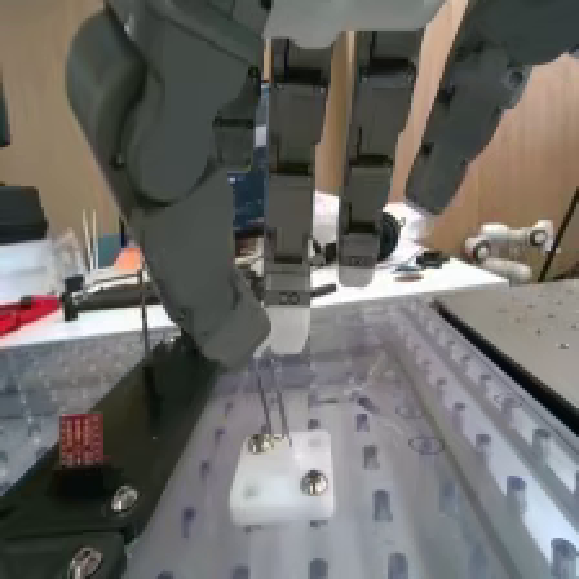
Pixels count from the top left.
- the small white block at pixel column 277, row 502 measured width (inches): 1.5
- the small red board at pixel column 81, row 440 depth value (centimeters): 15.4
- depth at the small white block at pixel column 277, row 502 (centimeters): 13.0
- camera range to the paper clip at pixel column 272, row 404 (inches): 8.2
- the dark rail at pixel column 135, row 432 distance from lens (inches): 7.2
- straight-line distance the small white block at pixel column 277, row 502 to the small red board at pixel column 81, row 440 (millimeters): 91
